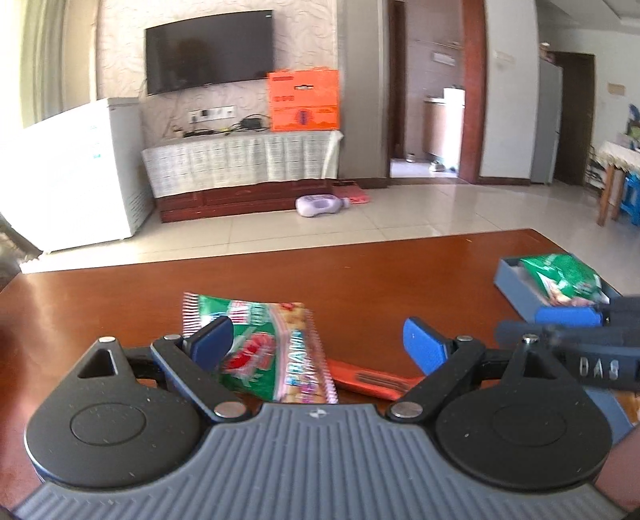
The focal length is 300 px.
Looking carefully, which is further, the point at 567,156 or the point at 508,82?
the point at 567,156

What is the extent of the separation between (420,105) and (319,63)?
1985mm

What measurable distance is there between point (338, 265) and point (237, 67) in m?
1.89

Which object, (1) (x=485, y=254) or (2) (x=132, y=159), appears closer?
(1) (x=485, y=254)

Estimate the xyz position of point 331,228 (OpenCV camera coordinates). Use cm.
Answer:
(5.5, -11.6, 163.9)

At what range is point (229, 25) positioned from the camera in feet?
5.02

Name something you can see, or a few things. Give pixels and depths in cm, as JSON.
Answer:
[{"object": "orange wrapped bar", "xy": [372, 378], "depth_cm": 23.8}, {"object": "brown wooden table", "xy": [360, 276], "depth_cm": 41.0}, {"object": "green-and-red peanut snack packet", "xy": [264, 348], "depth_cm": 21.5}]

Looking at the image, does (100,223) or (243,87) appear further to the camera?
(243,87)

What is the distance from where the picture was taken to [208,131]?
1910 mm

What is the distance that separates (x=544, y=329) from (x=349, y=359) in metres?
0.19

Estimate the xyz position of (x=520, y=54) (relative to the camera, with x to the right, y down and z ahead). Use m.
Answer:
(2.006, -1.974, 2.010)

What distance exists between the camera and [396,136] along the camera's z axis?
11.355 feet

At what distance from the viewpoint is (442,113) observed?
9.858ft

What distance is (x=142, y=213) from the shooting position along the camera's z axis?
172.0 centimetres

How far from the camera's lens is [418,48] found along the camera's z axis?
9.700 feet

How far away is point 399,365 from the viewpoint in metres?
0.27

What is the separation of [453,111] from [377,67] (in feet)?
4.57

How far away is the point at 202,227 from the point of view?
1.69 m
